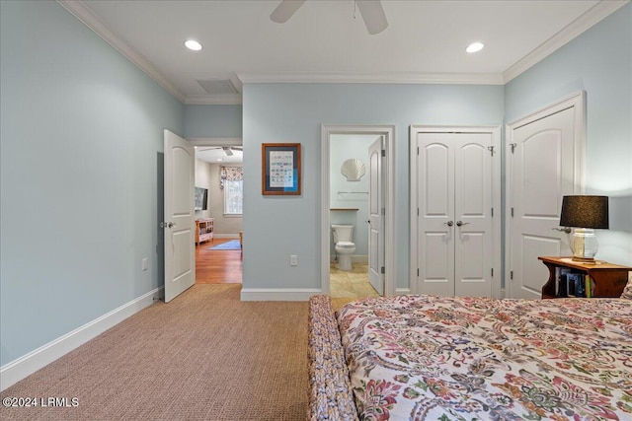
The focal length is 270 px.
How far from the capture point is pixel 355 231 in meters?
5.36

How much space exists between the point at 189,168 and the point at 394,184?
274cm

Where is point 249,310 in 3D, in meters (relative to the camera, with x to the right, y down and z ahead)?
(-0.71, 1.06, 2.89)

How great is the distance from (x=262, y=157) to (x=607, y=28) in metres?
3.14

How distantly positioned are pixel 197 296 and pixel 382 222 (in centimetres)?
247

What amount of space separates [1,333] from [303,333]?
194 centimetres

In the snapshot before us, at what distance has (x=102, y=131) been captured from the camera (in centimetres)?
238

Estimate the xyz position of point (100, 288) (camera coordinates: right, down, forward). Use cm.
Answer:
(-187, 68, 235)

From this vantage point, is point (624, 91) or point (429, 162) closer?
point (624, 91)

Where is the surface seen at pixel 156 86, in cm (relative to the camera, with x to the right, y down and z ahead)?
(-187, -146, 318)

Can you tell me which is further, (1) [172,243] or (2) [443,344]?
(1) [172,243]

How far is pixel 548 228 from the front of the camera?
2592 millimetres

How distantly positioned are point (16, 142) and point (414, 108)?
11.4 feet

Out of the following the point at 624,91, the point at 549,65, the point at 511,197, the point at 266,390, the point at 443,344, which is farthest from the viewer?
the point at 511,197

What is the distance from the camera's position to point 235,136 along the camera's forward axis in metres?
3.79

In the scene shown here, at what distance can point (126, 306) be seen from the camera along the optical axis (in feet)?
8.75

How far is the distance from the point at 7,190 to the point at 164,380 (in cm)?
150

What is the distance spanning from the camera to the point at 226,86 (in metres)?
3.45

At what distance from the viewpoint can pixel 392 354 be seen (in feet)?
2.64

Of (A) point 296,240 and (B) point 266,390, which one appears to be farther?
(A) point 296,240

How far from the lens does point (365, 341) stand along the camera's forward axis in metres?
0.90

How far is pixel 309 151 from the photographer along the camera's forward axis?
3.20 meters

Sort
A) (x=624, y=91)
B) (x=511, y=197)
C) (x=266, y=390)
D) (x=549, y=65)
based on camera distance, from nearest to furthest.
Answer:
1. (x=266, y=390)
2. (x=624, y=91)
3. (x=549, y=65)
4. (x=511, y=197)
